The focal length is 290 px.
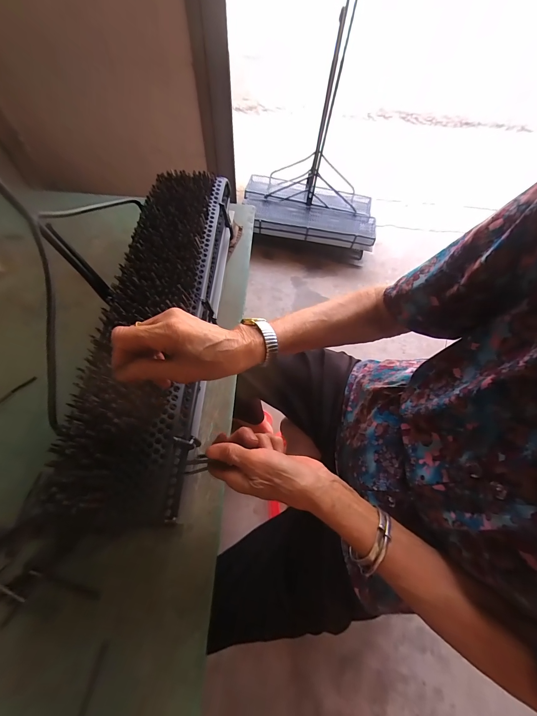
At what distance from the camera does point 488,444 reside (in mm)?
240

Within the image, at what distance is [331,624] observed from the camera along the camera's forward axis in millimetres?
417

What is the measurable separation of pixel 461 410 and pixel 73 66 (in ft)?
5.194

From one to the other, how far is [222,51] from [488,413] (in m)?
1.264

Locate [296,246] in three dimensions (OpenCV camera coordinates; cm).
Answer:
(14.9, -60.0, 157.5)

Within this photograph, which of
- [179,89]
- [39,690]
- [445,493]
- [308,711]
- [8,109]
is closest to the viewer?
[445,493]

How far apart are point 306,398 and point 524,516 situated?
1.174 ft

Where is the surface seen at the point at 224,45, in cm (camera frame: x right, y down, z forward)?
(-13.7, -96.9, 91.0)

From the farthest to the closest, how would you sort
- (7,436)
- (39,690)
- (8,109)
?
1. (8,109)
2. (7,436)
3. (39,690)

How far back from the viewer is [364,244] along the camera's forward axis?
4.538 ft

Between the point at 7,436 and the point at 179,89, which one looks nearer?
the point at 7,436

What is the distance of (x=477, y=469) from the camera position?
0.809ft

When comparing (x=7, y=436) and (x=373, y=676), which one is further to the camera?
(x=373, y=676)

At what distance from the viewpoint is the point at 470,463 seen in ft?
0.831

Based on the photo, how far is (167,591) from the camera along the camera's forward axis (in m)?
0.363

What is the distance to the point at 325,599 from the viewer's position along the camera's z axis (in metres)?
0.427

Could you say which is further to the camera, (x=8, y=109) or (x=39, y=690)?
(x=8, y=109)

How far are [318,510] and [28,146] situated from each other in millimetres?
1882

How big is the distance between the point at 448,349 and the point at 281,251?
1.440 meters

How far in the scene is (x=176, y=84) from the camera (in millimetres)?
1040

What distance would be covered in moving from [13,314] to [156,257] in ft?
1.046

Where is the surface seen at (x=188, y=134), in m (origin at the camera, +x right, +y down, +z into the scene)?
(-0.346, -0.962, 1.265)

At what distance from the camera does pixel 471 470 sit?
0.253 metres
